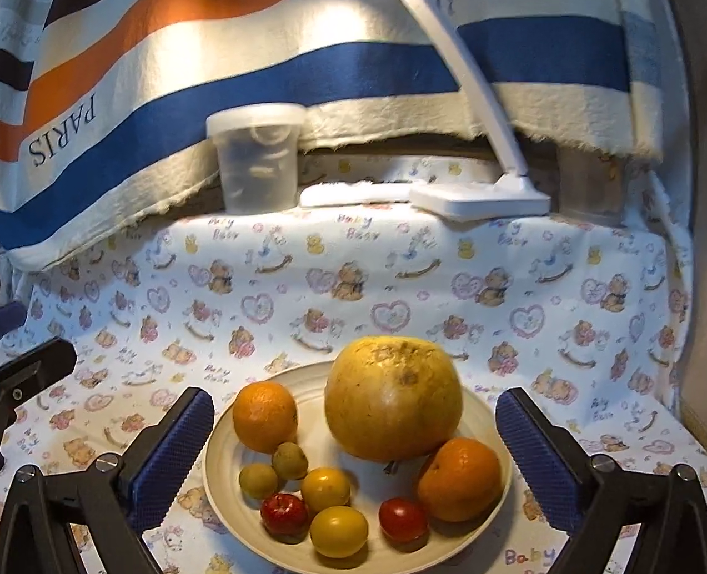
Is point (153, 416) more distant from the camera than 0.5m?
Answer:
no
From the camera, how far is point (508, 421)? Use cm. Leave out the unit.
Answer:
9.8
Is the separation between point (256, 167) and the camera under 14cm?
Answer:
no
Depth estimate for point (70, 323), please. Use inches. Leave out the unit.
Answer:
14.5
